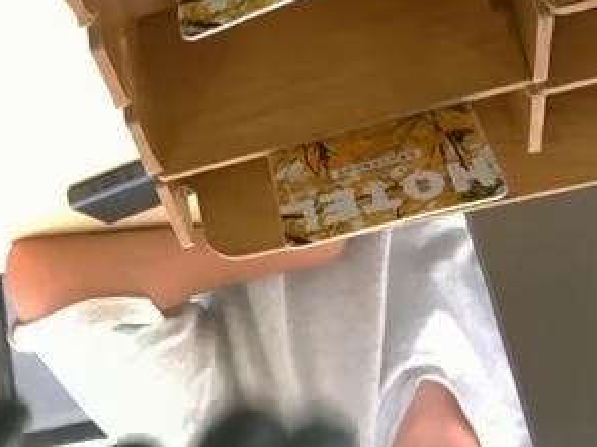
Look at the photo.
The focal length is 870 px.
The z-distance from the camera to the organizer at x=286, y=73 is 23.3 centimeters.
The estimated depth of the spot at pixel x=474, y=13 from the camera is 23.2 centimeters.
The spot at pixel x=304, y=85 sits 23.1 centimeters from the camera.
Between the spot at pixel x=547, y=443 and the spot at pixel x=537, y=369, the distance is 3.1 centimeters.
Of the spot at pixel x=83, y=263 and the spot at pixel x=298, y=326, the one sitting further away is the spot at pixel x=298, y=326.
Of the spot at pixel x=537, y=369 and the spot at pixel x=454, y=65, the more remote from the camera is the spot at pixel x=537, y=369.
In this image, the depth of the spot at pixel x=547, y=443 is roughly 35.8 centimeters.
